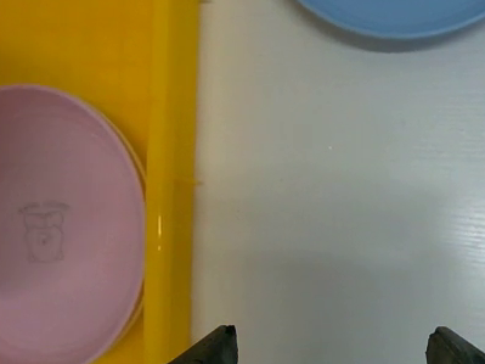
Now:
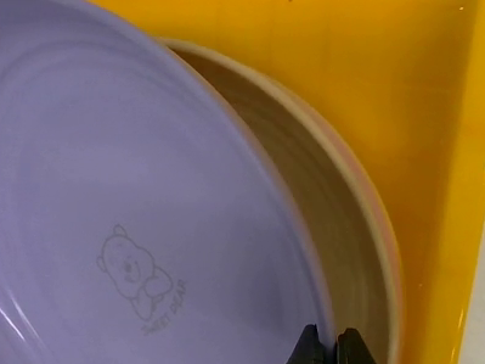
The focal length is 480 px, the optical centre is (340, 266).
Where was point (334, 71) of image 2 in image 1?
[124, 98]
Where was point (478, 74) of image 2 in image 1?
[155, 75]
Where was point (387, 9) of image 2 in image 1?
[149, 63]
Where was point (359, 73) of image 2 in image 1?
[137, 99]
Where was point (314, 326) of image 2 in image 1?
on the gripper
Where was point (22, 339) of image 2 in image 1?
out of view
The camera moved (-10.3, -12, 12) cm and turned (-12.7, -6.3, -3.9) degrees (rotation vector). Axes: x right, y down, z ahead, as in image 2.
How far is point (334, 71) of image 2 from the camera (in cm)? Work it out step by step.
In image 1: (124, 98)
Lens distortion: small
Without the rotation = (124, 98) rotated by (12.7, 6.3, 3.9) degrees = (181, -37)
Shift in x = 181 - 334 = -153 px
Pixels from centre = 181 - 340 = -159 px
Depth = (focal length * move right - pixels from centre * move ahead) / shift = (480 * (-10.3) - (-159) * 12) / (-153) = (-4944 - (-1908)) / (-153) = -3036 / (-153) = 19.8 cm
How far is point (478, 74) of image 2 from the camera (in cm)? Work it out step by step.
In image 1: (155, 75)
Lens distortion: small
Without the rotation = (155, 75) rotated by (12.7, 6.3, 3.9) degrees = (213, -65)
Shift in x = 213 - 478 = -265 px
Pixels from centre = 213 - 340 = -127 px
Depth = (focal length * move right - pixels from centre * move ahead) / shift = (480 * (-10.3) - (-127) * 12) / (-265) = (-4944 - (-1524)) / (-265) = -3420 / (-265) = 12.9 cm
